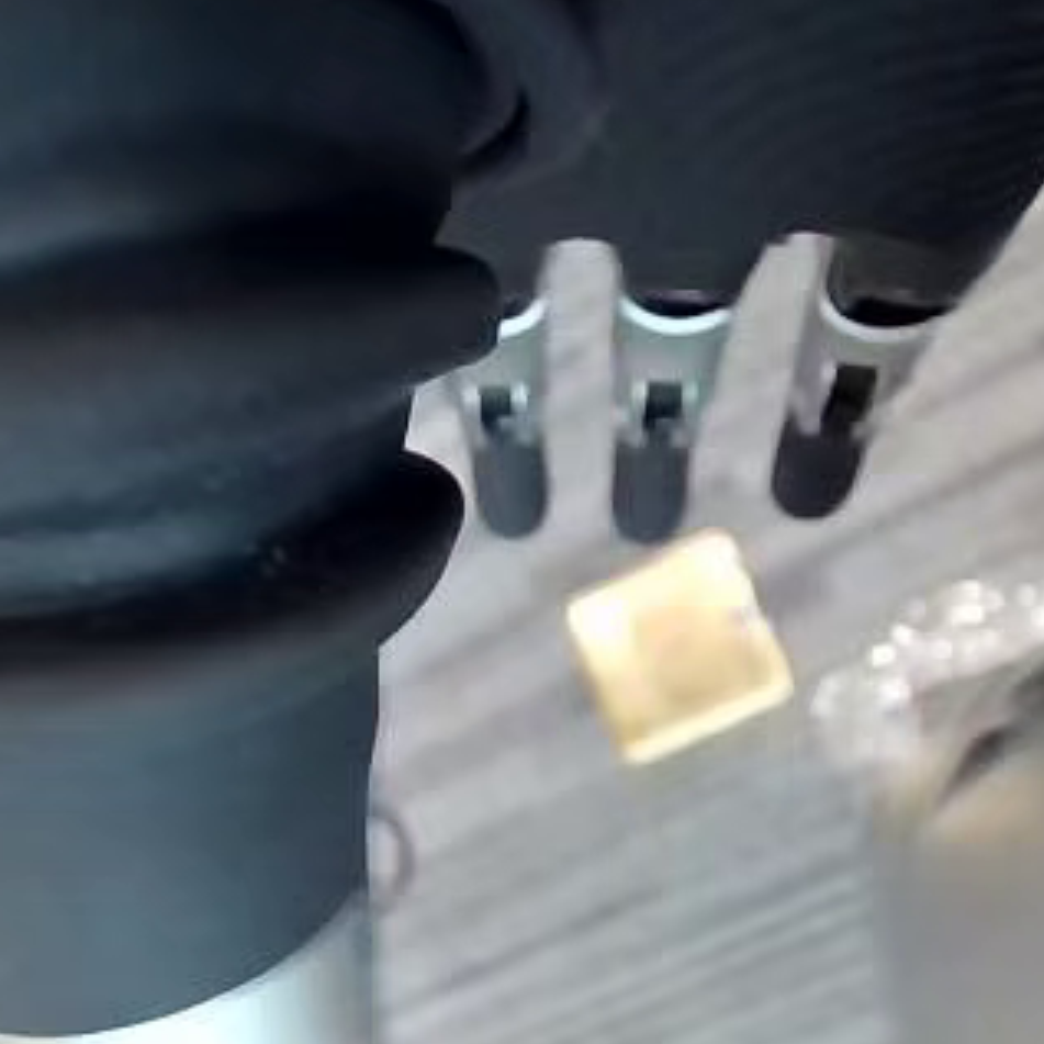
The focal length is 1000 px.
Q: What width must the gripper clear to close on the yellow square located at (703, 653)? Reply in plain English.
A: The yellow square located at (703, 653) is approximately 4.5 inches in width.
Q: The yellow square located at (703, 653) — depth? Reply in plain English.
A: The depth of the yellow square located at (703, 653) is 24.0 inches.
